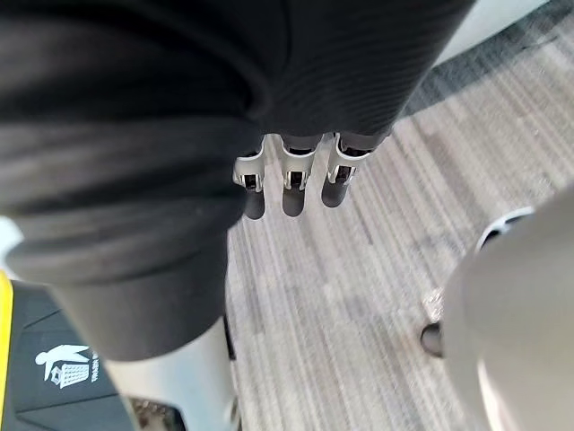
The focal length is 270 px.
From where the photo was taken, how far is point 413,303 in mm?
525

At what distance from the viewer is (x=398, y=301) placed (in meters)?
0.537

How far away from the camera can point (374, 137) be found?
106 mm

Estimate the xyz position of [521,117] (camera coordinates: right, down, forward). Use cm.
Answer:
(46.8, -21.2, 51.8)

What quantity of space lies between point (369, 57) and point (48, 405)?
25.54 inches

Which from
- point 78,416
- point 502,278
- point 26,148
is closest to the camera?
point 26,148

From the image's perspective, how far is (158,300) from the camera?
0.055 meters

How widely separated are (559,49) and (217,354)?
81.8 cm

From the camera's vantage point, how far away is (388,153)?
0.626 m

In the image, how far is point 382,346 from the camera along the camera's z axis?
0.529m

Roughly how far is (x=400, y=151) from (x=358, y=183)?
4.52 inches

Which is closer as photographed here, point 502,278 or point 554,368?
point 554,368

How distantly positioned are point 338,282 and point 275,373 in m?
0.249

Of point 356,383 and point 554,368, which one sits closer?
point 554,368

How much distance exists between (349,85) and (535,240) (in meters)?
0.140

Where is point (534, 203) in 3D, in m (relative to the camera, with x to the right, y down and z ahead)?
(0.453, -0.042, 0.478)

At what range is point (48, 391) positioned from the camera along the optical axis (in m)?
0.451

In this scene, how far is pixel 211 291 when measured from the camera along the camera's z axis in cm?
6.2

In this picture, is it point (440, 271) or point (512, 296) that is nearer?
point (512, 296)

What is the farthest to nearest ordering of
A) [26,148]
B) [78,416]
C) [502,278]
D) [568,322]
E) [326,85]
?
[78,416] → [502,278] → [568,322] → [326,85] → [26,148]

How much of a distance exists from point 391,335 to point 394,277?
0.363 ft

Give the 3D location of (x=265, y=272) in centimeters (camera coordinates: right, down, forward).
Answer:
(-3.6, 11.7, 69.6)

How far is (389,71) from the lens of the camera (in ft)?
0.209
